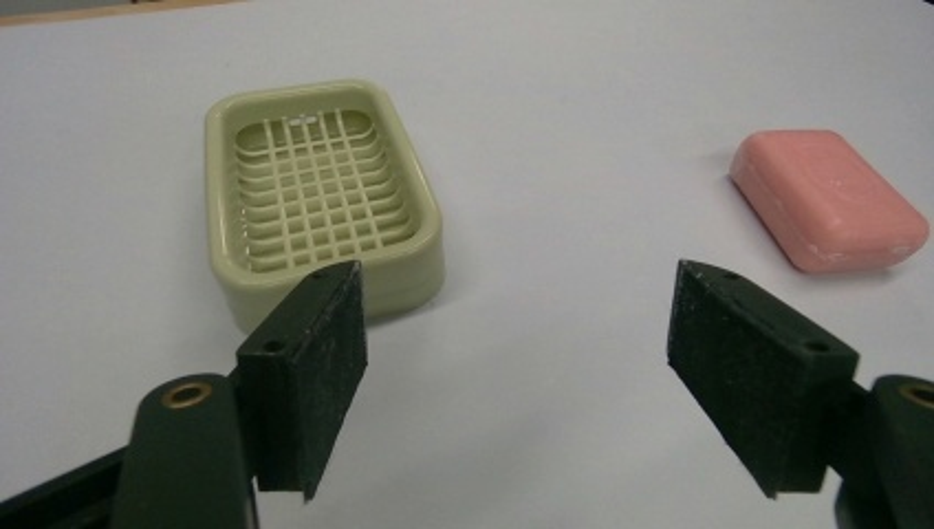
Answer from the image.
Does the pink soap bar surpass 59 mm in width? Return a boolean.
true

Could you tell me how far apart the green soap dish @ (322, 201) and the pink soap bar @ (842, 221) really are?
225 mm

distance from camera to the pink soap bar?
205 mm

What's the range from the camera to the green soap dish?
206 mm

